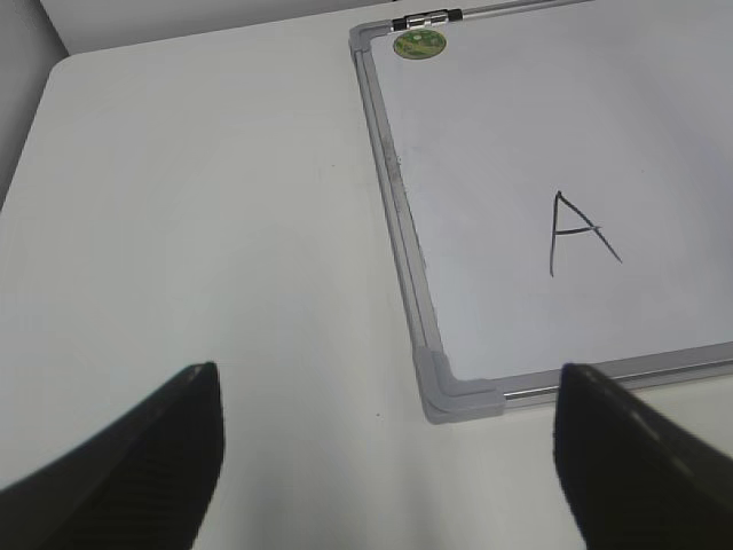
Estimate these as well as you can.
1. How far is the point at (685, 134) from me, looking through this camera? A rough figure will do. Reply in plain English.
The point at (685, 134) lies at roughly 48 cm from the camera.
2. Give the depth of the point at (377, 346) relative to the camera. A rough figure will do. Reply in plain English.
The camera sees the point at (377, 346) at a depth of 38 cm.
3. Is the distance from the camera to the point at (512, 414) smaller than the distance from the camera to the white table at (207, 229)? Write 1 for yes and 0 for no.
1
4. The point at (525, 272) and the point at (578, 224): distance? A rough figure will do. Reply in plain English.
distance from the point at (525, 272) to the point at (578, 224) is roughly 6 cm
5. I'd like the distance from the camera to the point at (578, 224). A rough figure will do. Reply in plain English.
The distance between the lens and the point at (578, 224) is 43 cm.
